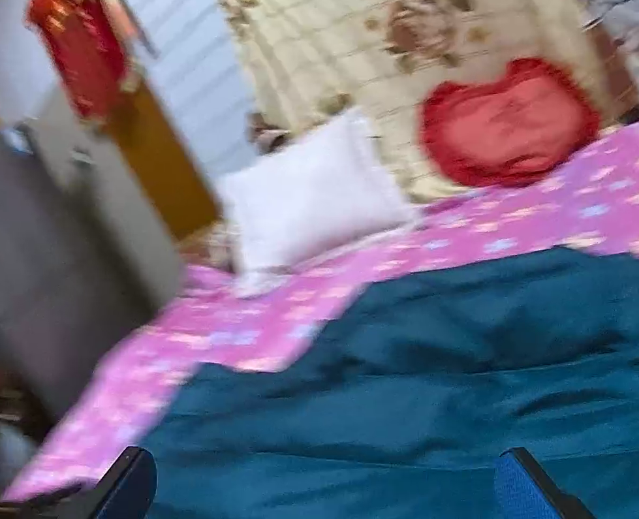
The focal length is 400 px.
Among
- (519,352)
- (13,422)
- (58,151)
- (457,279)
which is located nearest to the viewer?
(519,352)

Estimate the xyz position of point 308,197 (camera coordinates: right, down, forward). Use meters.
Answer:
(-0.024, -0.139, 0.895)

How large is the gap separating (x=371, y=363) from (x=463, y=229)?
1.570ft

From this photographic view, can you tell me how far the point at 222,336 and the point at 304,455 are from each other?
1.824 feet

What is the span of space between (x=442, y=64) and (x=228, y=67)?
69.4cm

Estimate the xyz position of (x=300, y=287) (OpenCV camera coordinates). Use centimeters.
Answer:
(-3.5, 5.2, 74.9)

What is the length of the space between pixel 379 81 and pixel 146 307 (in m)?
1.437

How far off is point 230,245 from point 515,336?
1.019 meters

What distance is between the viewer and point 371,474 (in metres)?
0.159

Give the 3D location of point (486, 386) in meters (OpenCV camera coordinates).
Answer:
(0.080, 0.058, 0.173)

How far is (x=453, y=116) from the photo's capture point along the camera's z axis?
92.4 cm

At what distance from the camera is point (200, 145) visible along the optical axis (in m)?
1.395

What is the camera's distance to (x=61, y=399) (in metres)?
1.193

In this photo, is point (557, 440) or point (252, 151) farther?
point (252, 151)

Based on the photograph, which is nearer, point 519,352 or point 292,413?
point 519,352

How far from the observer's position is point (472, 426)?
0.160 m

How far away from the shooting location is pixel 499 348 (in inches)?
7.25

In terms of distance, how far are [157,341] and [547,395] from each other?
2.770 feet

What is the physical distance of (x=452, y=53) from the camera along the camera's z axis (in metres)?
0.896

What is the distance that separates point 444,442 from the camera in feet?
0.523

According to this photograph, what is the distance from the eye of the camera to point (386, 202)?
2.767ft

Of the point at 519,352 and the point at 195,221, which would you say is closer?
the point at 519,352

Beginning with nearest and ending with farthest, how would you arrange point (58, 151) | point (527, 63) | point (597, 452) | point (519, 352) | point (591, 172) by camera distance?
point (597, 452), point (519, 352), point (591, 172), point (527, 63), point (58, 151)
